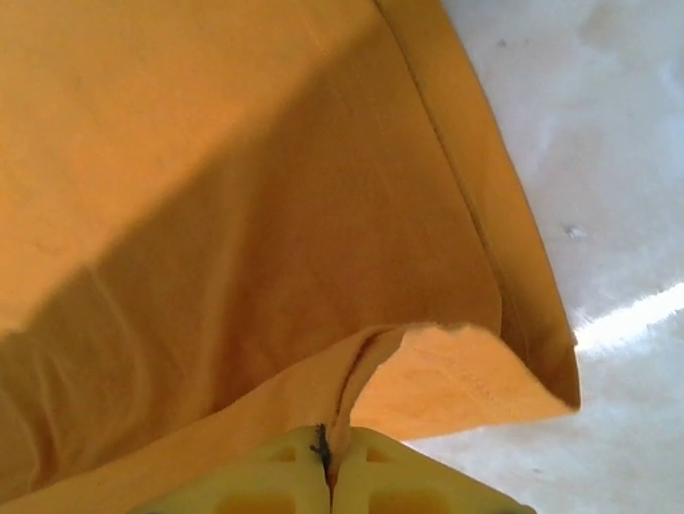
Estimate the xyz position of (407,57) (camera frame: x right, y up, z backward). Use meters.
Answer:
(0.019, 0.059, -0.156)

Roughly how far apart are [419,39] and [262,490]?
12.9cm

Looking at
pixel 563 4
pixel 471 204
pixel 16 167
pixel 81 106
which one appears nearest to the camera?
pixel 563 4

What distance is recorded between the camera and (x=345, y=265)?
0.187 m

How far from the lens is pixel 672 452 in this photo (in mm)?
180

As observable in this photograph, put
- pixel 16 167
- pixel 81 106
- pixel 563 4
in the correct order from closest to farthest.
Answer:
pixel 563 4 → pixel 81 106 → pixel 16 167

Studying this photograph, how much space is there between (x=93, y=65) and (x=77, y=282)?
101mm

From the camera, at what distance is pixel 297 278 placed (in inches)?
7.73

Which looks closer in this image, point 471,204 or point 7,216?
point 471,204

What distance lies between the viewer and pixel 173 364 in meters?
0.230

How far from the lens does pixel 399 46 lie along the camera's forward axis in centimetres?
15.6

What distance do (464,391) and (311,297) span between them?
0.208 feet

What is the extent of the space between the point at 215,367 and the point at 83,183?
3.75 inches

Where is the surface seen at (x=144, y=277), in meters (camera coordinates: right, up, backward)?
(-0.085, -0.009, -0.224)

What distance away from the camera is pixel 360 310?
189 mm

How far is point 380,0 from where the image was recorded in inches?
6.00

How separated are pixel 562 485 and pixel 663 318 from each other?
0.079 meters

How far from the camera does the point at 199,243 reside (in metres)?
0.207

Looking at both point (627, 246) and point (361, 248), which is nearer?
point (627, 246)

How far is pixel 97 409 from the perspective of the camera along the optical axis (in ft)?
0.853

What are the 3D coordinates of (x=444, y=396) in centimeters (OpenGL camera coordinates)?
(3.6, -4.9, -18.5)
